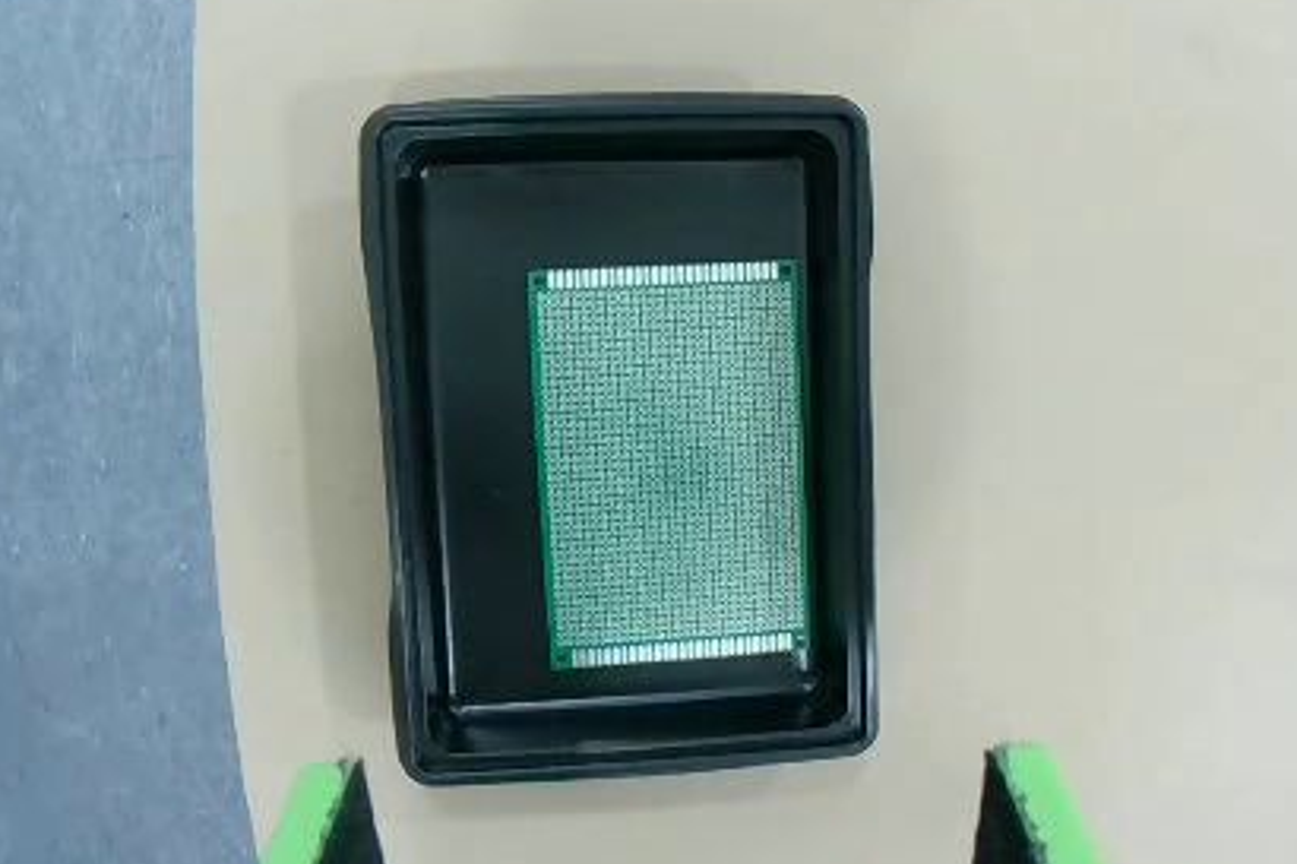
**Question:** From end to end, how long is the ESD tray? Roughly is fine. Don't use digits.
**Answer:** nineteen centimetres

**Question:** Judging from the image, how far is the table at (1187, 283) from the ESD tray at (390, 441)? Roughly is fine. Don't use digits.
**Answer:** twenty-six centimetres

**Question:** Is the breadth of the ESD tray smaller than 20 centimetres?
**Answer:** yes

